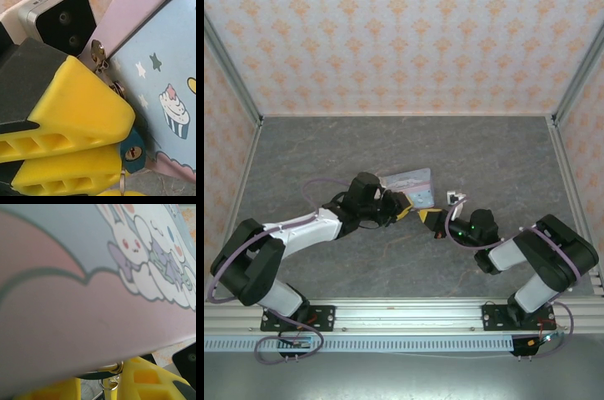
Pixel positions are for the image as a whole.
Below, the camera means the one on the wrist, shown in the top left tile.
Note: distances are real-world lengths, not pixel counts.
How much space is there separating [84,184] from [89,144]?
3.7cm

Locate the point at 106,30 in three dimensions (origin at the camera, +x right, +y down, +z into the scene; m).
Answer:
(0.004, -0.028, 0.118)

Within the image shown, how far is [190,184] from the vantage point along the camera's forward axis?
22.7cm

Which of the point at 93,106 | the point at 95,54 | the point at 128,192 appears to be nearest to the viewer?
the point at 128,192

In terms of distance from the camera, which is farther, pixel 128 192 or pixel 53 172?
pixel 53 172

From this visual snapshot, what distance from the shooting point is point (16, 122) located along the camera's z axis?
0.344 feet

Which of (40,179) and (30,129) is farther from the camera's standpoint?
(40,179)

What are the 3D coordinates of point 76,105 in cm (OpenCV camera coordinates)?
(-0.8, 0.3, 11.0)

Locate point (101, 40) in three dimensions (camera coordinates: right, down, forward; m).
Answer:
(0.002, -0.025, 0.126)

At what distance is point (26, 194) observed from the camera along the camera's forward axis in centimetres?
14.5

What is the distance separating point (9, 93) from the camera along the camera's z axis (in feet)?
0.38

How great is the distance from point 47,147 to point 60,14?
0.10 m

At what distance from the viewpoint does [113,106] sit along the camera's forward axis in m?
0.11

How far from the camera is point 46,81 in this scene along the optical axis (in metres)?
0.12

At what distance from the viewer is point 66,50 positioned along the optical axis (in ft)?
0.63

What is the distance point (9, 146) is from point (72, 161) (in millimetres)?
27

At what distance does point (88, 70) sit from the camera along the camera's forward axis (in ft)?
0.39

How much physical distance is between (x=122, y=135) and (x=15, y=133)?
40 millimetres

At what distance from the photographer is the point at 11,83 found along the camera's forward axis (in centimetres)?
12.1

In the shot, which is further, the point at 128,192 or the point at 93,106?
the point at 93,106

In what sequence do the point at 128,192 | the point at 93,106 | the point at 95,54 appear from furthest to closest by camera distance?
the point at 95,54, the point at 93,106, the point at 128,192

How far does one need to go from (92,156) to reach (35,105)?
0.03 meters
